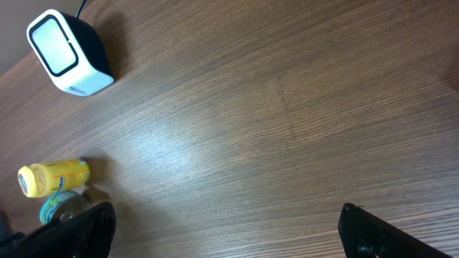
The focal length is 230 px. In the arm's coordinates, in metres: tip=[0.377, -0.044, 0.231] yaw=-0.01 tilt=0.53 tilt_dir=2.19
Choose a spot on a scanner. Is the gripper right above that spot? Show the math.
Scanner: pixel (68, 53)
Spot straight below the gripper: (285, 152)
Error right in the picture ≈ -0.339 m
Error up in the picture ≈ 0.155 m
Picture right, in the arm's axes = (cos(yaw), sin(yaw)) = (cos(-0.01), sin(-0.01)) = (1.000, -0.010)
Picture up, in the arm's axes = (-sin(yaw), cos(yaw)) = (0.010, 1.000)
Move = error right · picture right + error up · picture up = -0.339 · (1.000, -0.010) + 0.155 · (0.010, 1.000) = (-0.337, 0.158) m
Goal = tip + move = (0.377, -0.044) + (-0.337, 0.158) = (0.040, 0.114) m
Length of the move = √((-0.337)² + 0.158²) = 0.372 m
Lined up (within 0.02 m)? 0.372 ≥ 0.02, so no
